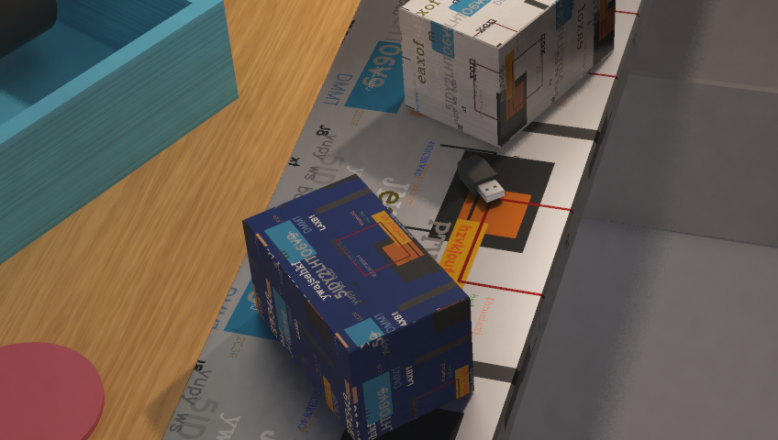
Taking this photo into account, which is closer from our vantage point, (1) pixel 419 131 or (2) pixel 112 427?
(2) pixel 112 427

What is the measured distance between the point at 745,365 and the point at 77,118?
119.4cm

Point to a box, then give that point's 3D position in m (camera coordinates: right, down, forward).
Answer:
[361,307], at (-0.014, 0.043, 0.774)

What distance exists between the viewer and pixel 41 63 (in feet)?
3.484

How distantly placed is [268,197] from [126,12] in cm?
17.9

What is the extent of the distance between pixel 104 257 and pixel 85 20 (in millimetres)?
225

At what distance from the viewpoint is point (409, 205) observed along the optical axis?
36.77 inches

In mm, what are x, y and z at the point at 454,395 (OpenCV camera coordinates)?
(34, 90, 813)

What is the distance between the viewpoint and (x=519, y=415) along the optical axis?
1.879 metres

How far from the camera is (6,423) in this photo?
817mm

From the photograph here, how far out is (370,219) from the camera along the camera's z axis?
2.701 feet

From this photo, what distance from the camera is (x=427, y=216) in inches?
36.43

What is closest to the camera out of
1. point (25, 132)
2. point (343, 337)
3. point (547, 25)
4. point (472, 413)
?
point (343, 337)

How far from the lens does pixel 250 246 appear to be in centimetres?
83.4

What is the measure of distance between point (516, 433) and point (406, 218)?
0.977 meters

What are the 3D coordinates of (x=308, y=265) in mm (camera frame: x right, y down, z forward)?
(-40, 23, 800)

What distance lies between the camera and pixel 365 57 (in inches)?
41.35

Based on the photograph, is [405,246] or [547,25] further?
[547,25]
